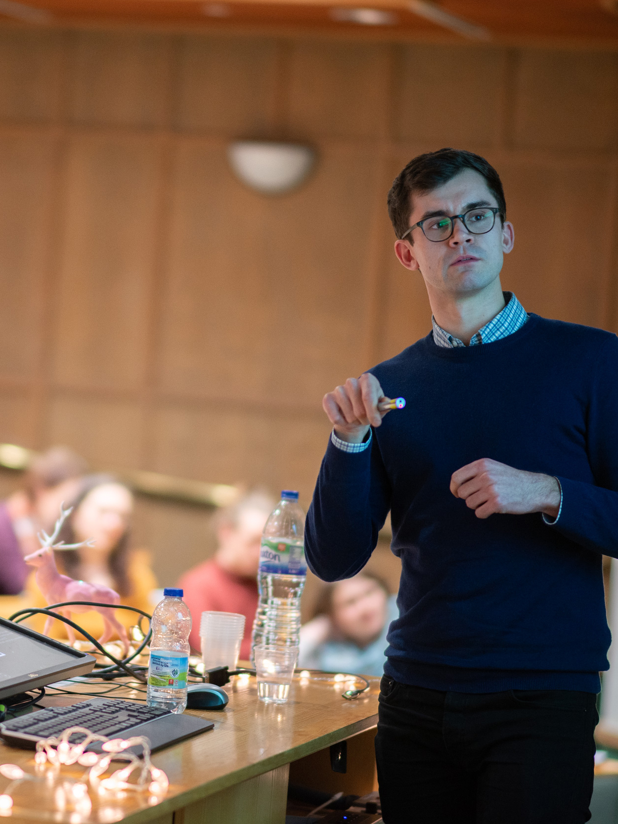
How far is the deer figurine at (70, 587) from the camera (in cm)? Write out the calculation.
Edges: (85, 538), (126, 652)
Physical size ~ 23.3 cm
Apparent size = sqrt((126 - 85)**2 + (652 - 538)**2) = 121 px
Focal length ~ 2290 px
Depth = focal length * physical size / apparent size = 2290 * 23.3 / 121 = 441.0 cm
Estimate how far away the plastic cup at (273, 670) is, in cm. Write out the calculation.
Edges: (276, 646), (276, 702)
Physical size ~ 10.4 cm
Apparent size = 702 - 646 = 56 px
Depth = focal length * physical size / apparent size = 2290 * 10.4 / 56 = 425.3 cm
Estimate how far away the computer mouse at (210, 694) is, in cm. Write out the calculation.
Edges: (187, 695), (228, 697)
Physical size ~ 6.6 cm
Apparent size = sqrt((228 - 187)**2 + (697 - 695)**2) = 41 px
Depth = focal length * physical size / apparent size = 2290 * 6.6 / 41 = 368.6 cm
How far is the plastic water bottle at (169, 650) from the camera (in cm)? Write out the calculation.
Edges: (174, 588), (167, 708)
Physical size ~ 18.7 cm
Apparent size = sqrt((174 - 167)**2 + (708 - 588)**2) = 120 px
Depth = focal length * physical size / apparent size = 2290 * 18.7 / 120 = 356.9 cm
